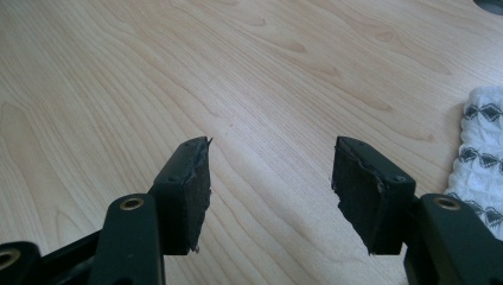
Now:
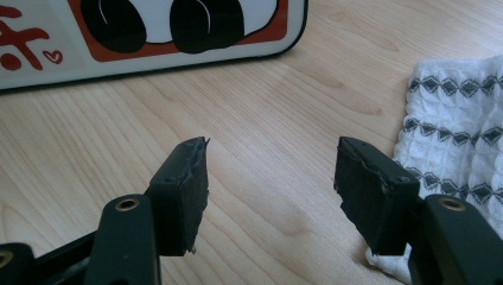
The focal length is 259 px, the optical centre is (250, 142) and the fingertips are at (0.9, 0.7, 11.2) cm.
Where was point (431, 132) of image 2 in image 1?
[491, 164]
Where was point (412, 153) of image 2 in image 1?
[471, 186]
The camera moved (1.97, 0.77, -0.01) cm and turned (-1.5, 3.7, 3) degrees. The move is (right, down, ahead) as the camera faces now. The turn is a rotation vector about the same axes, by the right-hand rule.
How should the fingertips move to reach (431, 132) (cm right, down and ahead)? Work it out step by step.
In image 1: (491, 164)
Lens distortion: small
Without the rotation = (491, 164) rotated by (1.5, -3.7, -3) degrees = (462, 145)
Disparity in x = 462 - 431 = 31 px
Pixels from centre = 462 - 250 = 212 px
Depth = (focal length × move right - pixels from centre × move ahead) / disparity = (259 × 1.97 - 212 × (-0.01)) / 31 = (510.23 - (-2.12)) / 31 = 512.35 / 31 = 16.5 cm
Right of the camera = (x - centre x) × depth / focal length = (431 - 250) × 16.5 / 259 = 11.5 cm
Down from the camera = (y - centre y) × depth / focal length = (132 - 142) × 16.5 / 259 = -0.6 cm
From the fingertips = (right, down, depth) - fingertips = (11.5, -0.6, 16.5) - (0.9, 0.7, 11.2) = (10.6, -1.3, 5.3) cm
Would the fingertips close on that exact spot? no
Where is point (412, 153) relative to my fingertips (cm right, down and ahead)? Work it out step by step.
In image 1: (471, 186)
Lens distortion: small
Without the rotation = (471, 186) rotated by (1.5, -3.7, -3) degrees = (445, 166)
Disparity in x = 445 - 412 = 33 px
Pixels from centre = 445 - 250 = 195 px
Depth = (focal length × move right - pixels from centre × move ahead) / disparity = (259 × 1.97 - 195 × (-0.01)) / 33 = (510.23 - (-1.95)) / 33 = 512.18 / 33 = 15.5 cm
Right of the camera = (x - centre x) × depth / focal length = (412 - 250) × 15.5 / 259 = 9.7 cm
Down from the camera = (y - centre y) × depth / focal length = (153 - 142) × 15.5 / 259 = 0.7 cm
From the fingertips = (right, down, depth) - fingertips = (9.7, 0.7, 15.5) - (0.9, 0.7, 11.2) = (8.8, 0.0, 4.3) cm
Would the fingertips close on that exact spot? no
